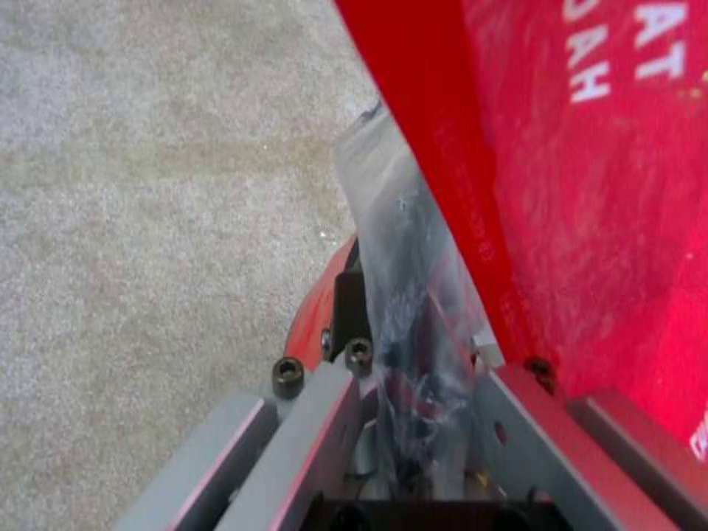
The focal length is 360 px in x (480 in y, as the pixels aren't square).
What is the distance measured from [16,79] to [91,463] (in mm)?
365

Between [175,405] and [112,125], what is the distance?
11.40 inches

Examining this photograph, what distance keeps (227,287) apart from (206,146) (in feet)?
0.553

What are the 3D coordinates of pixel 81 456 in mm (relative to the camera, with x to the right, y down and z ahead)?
(-224, 118, 292)

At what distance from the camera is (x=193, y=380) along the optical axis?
0.350m

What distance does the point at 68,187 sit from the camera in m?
0.393

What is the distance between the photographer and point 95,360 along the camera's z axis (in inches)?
12.88

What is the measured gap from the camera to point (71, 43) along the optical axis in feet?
1.543

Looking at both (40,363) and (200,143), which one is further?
(200,143)

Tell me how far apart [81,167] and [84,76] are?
11.7 cm

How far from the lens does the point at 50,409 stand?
300 mm

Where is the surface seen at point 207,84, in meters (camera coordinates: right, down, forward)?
(-0.217, -0.204, 0.532)

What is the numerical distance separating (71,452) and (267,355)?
0.174 m

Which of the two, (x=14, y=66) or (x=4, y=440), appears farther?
(x=14, y=66)

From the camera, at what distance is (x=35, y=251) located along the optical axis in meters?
0.354

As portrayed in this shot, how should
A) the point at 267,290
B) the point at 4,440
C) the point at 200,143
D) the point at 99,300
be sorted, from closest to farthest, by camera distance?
the point at 4,440 → the point at 99,300 → the point at 267,290 → the point at 200,143

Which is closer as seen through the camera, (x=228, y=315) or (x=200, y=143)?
(x=228, y=315)

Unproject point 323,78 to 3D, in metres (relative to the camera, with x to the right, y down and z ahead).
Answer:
(-0.054, -0.255, 0.647)

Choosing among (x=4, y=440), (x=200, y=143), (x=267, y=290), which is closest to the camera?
(x=4, y=440)

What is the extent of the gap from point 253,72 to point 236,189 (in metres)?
0.195

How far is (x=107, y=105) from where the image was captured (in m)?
0.452

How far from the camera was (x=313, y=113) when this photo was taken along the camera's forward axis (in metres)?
0.594

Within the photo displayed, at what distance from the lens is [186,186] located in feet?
1.459
